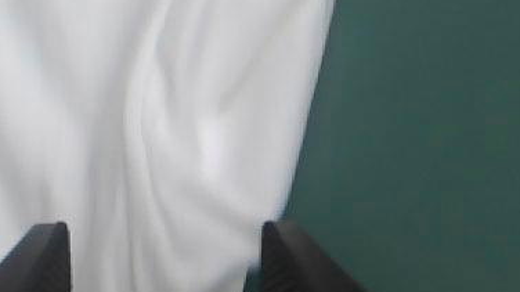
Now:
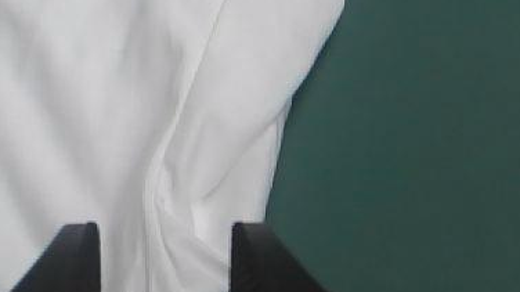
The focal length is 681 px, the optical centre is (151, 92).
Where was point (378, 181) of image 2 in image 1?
[473, 64]
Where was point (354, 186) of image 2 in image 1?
[437, 72]
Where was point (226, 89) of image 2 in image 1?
out of view
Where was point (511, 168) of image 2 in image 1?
out of view
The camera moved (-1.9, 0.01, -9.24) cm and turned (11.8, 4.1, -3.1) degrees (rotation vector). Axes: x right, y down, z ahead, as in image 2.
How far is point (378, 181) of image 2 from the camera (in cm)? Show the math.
In image 1: (473, 64)
Lens distortion: small
Without the rotation = (473, 64) rotated by (-11.8, -4.1, 3.1) degrees = (417, 220)
Shift in x = 417 - 378 = 39 px
Pixels from centre = 417 - 151 = 266 px
Depth = (focal length * move right - pixels from centre * move ahead) / shift = (681 * (-1.9) - 266 * (-9.24)) / 39 = (-1293.9 - (-2457.84)) / 39 = 1163.94 / 39 = 29.8 cm
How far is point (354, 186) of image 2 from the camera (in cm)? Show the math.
In image 1: (437, 72)
Lens distortion: small
Without the rotation = (437, 72) rotated by (-11.8, -4.1, 3.1) degrees = (382, 226)
Shift in y = 226 - 186 = 40 px
Pixels from centre = 226 - 92 = 134 px
Depth = (focal length * move down - pixels from centre * move ahead) / shift = (681 * 0.01 - 134 * (-9.24)) / 40 = (6.81 - (-1238.16)) / 40 = 1244.97 / 40 = 31.1 cm
